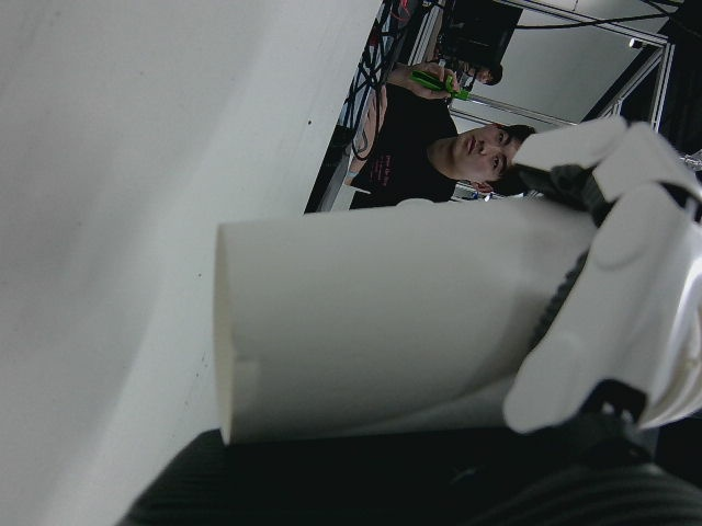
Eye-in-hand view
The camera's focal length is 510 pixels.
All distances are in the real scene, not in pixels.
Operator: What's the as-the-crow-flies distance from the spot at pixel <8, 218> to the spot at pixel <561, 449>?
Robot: Just about 14.4 cm.
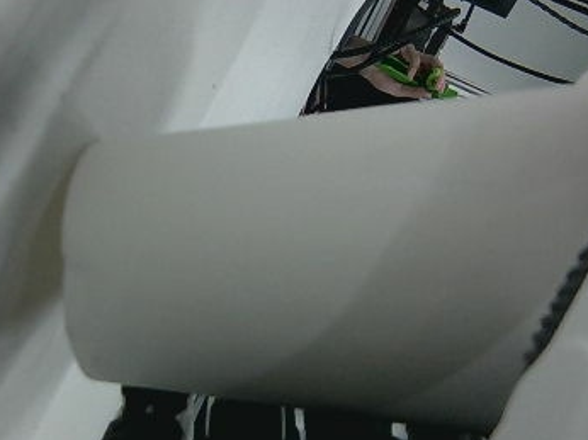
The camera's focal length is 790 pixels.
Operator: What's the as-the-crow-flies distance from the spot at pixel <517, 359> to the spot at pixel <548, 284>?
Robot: Just about 1.1 cm.
